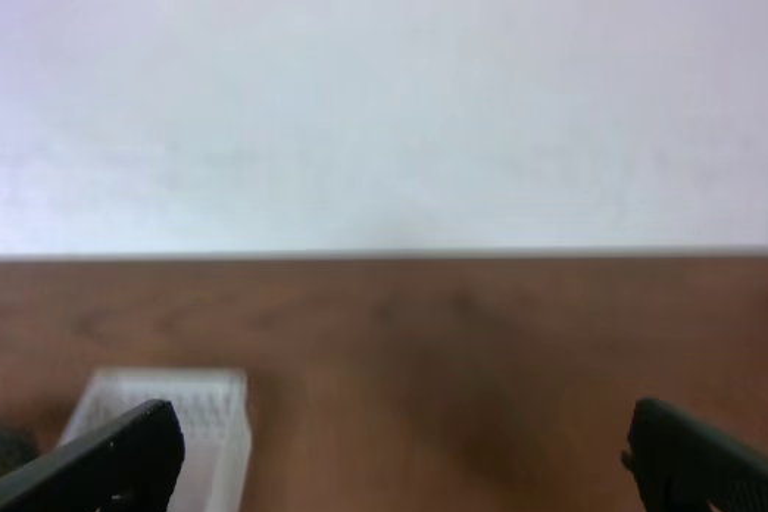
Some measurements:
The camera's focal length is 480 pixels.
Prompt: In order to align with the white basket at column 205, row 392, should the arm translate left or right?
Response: left

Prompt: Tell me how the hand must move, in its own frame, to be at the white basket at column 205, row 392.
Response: left 15.4 cm, down 18.1 cm, forward 23.1 cm

